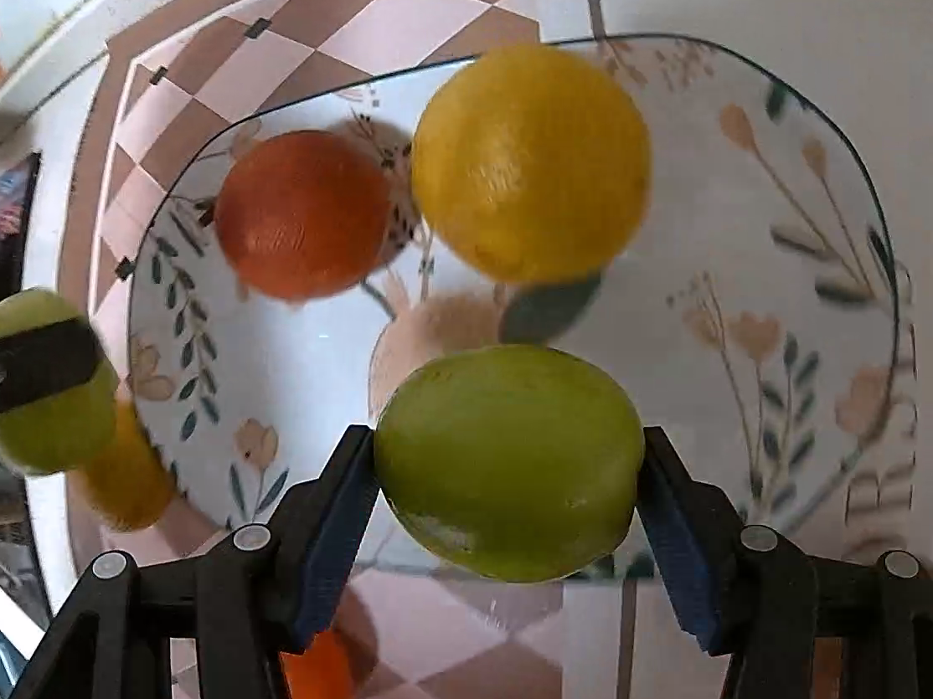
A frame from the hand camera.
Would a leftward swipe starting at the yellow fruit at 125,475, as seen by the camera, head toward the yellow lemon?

no

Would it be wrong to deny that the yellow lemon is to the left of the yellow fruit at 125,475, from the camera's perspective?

no

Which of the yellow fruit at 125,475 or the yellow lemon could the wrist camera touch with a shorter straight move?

the yellow lemon

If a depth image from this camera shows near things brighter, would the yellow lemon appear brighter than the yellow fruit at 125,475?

yes

